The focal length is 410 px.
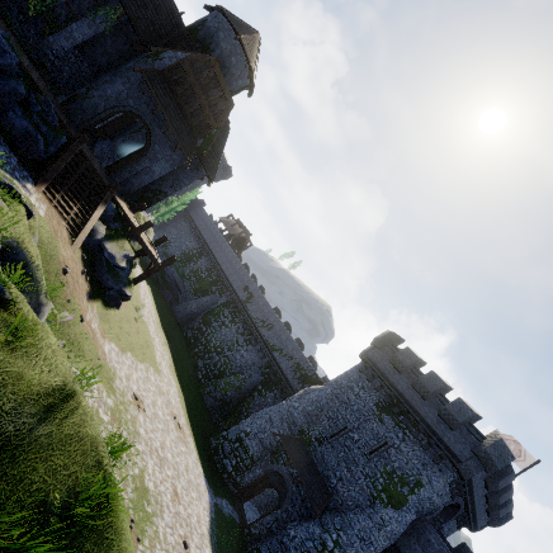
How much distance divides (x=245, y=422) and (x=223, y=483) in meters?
4.54

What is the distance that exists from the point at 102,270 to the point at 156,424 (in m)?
8.85

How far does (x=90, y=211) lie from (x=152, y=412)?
11.4 m

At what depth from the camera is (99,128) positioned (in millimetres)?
31760

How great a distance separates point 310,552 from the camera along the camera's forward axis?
25.3 m

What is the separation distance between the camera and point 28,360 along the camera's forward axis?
19.4 feet

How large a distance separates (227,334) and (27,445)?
39921 mm

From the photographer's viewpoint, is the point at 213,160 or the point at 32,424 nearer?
the point at 32,424

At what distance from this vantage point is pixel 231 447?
102ft

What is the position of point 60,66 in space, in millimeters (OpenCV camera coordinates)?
(-12668, -12272, 21829)

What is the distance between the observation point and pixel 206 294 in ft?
168

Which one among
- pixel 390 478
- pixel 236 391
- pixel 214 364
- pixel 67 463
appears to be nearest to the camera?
pixel 67 463

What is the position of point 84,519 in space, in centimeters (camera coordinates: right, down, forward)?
(-281, 350, 580)

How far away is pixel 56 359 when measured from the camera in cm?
658

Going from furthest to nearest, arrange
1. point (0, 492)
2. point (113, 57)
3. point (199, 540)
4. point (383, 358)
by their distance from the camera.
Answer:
1. point (383, 358)
2. point (113, 57)
3. point (199, 540)
4. point (0, 492)

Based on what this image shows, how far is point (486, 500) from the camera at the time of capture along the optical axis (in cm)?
2976

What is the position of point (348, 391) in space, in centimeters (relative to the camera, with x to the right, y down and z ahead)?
(527, 873, 3256)

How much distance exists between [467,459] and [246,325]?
24.4 meters

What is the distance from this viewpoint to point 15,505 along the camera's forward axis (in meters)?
5.06

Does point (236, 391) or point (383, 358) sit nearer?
point (383, 358)

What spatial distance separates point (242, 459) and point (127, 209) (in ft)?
65.3

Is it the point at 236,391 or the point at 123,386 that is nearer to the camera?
the point at 123,386

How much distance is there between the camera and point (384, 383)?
31688 millimetres
